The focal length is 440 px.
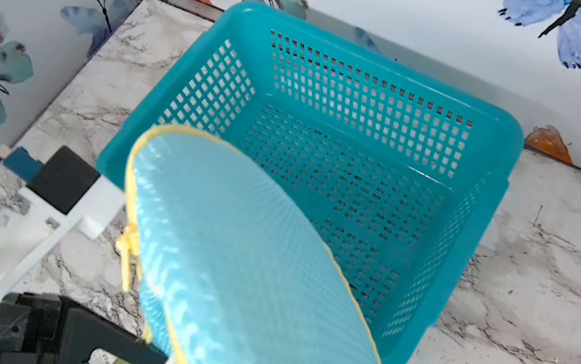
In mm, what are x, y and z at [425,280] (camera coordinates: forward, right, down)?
(380, 122, 83)

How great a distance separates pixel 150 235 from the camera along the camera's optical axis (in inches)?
3.52

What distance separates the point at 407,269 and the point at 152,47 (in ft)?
1.54

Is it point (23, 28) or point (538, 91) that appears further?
point (23, 28)

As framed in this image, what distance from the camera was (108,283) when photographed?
1.640 ft

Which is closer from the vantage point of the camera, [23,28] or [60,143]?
[60,143]

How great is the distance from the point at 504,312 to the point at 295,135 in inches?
11.91

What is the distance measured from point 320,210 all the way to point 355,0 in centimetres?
23.0

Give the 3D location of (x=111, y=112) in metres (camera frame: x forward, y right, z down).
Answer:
(0.617, -0.240, -0.085)

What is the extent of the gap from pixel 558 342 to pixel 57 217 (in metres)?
0.43

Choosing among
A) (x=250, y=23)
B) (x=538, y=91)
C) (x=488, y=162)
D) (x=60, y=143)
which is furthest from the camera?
(x=60, y=143)

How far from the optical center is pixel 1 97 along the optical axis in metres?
0.66

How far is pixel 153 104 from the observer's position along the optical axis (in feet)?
1.54

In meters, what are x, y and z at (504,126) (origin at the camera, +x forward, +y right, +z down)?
(0.397, 0.197, -0.046)

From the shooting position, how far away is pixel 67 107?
0.63m

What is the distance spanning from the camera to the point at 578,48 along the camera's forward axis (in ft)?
1.34

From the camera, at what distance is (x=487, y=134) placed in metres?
0.42

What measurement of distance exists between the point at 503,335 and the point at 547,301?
5.6cm

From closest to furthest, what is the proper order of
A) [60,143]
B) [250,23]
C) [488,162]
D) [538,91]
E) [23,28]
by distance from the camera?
[488,162], [538,91], [250,23], [60,143], [23,28]

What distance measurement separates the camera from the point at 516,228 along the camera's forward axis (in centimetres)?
45.6

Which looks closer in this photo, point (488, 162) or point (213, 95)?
point (488, 162)

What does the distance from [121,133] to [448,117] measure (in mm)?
330

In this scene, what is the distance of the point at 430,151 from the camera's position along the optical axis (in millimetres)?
475
